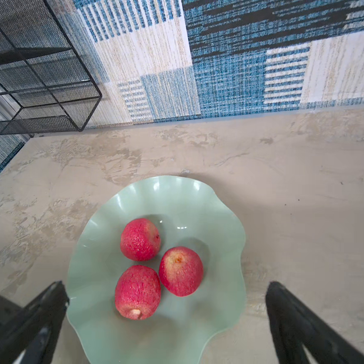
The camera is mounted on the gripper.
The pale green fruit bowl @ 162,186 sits 23.2 centimeters from the gripper's fingertips.
